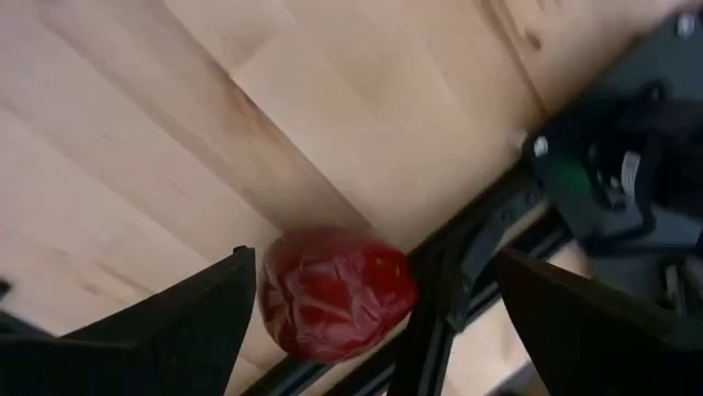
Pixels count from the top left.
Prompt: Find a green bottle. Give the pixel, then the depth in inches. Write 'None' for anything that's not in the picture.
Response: None

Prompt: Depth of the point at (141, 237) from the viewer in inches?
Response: About 8in.

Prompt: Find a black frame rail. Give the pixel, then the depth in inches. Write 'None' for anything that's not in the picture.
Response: (441, 297), 8in

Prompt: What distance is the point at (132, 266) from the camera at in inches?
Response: About 9in.

